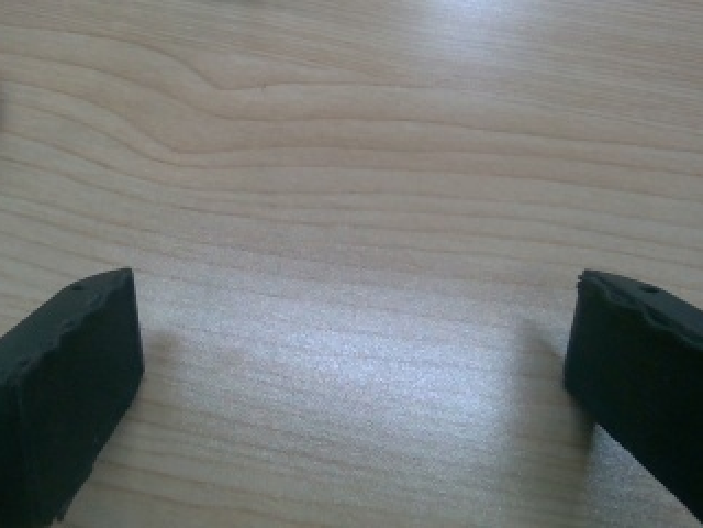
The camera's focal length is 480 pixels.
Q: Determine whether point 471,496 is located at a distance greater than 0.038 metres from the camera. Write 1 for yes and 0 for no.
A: 1
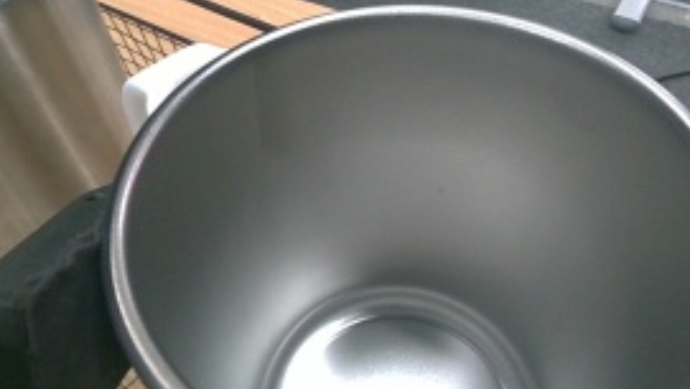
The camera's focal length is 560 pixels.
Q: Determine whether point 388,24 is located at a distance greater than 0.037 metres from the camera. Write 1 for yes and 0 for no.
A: 1
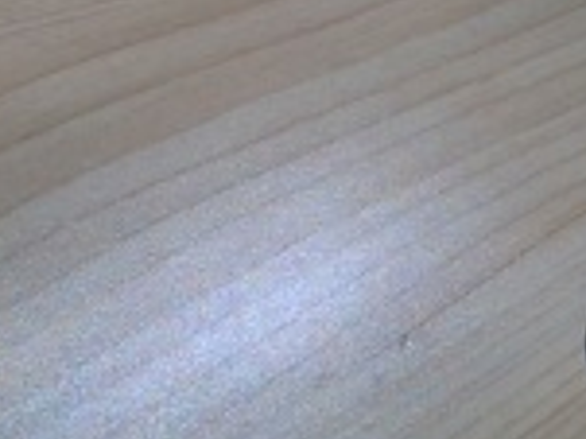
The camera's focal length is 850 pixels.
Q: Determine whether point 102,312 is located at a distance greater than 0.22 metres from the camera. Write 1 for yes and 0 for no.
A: 0
